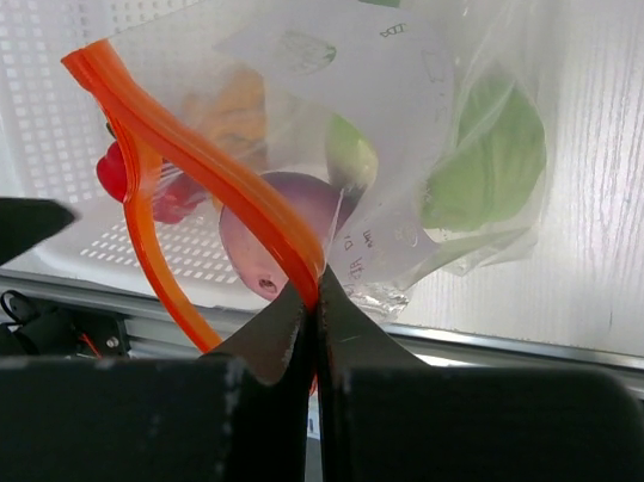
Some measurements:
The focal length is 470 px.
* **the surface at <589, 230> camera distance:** 35.3 centimetres
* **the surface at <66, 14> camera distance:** 39.4 centimetres
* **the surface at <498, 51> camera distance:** 32.8 centimetres
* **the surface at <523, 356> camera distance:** 40.2 centimetres
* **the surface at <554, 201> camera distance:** 35.5 centimetres
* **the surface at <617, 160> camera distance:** 33.1 centimetres
